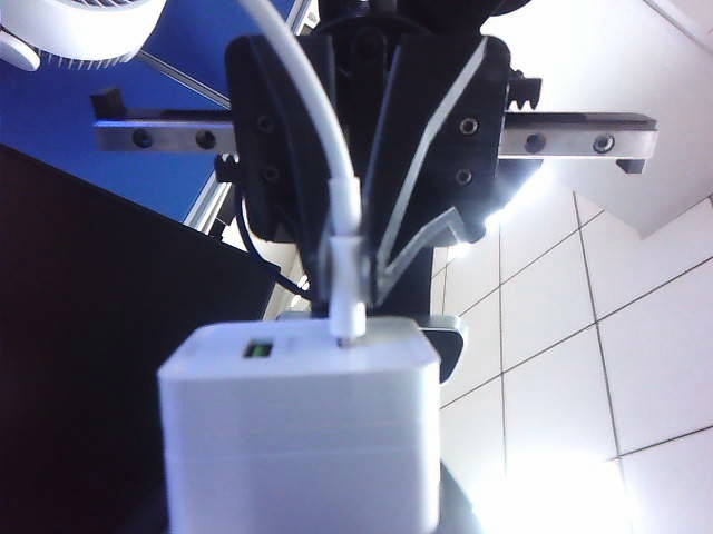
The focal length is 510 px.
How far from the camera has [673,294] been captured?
86.89 inches

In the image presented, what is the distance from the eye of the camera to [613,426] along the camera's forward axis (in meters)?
2.110

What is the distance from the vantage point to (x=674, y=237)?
235.2 cm

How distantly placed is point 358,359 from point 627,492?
7.319ft

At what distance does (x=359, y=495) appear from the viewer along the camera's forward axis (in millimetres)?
77

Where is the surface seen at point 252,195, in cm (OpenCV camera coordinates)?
(-3.3, -2.1, 15.0)

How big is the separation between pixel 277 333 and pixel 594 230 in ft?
10.036

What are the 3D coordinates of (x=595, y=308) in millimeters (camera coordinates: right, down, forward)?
(1157, 216, 2532)

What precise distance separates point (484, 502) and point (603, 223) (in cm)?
160.9

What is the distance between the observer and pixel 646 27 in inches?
87.20

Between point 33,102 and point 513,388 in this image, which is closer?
point 33,102

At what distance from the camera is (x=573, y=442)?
2219 millimetres

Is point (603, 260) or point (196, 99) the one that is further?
point (603, 260)

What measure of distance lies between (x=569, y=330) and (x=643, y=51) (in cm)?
134.2

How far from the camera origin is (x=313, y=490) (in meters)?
0.077

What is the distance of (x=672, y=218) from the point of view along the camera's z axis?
249.5 cm

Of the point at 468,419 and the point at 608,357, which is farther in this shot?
the point at 468,419
